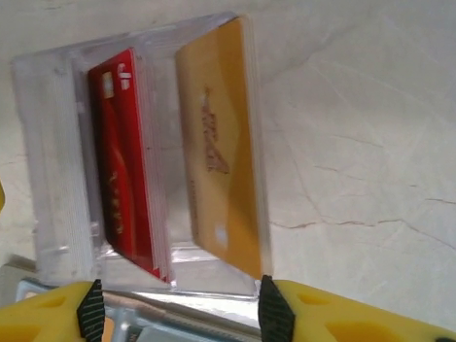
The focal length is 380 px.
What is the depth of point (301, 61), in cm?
18.5
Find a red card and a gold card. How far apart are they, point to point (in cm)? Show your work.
Red card: pixel (114, 82), depth ≈ 15.6 cm
Gold card: pixel (226, 199), depth ≈ 13.8 cm
Gap in the image plane ≈ 6.3 cm
Depth gap = 15.6 − 13.8 = 1.8 cm
Distance = √(gap in the image plane² + depth gap²) = √(6.3² + 1.8²) = 6.6 cm
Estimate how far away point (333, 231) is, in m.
0.190
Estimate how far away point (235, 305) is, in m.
0.204
